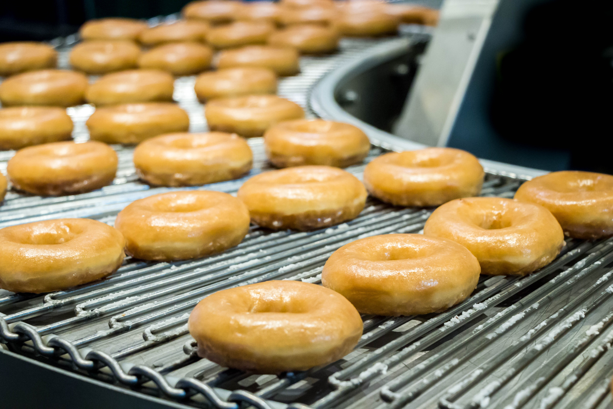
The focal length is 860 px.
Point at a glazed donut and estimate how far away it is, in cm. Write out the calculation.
Location: (274, 327)
Edges: (189, 328), (363, 325)
Span in pixels = √((363 − 189)² + (328 − 325)²) = 174 px
Physical span ≈ 9.0 cm
Distance = focal length × physical span ÷ span in pixels = 860 × 9.0 ÷ 174 = 44.5 cm
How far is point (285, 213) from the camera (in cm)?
59.6
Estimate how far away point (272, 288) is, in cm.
47.7
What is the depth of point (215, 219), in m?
0.561
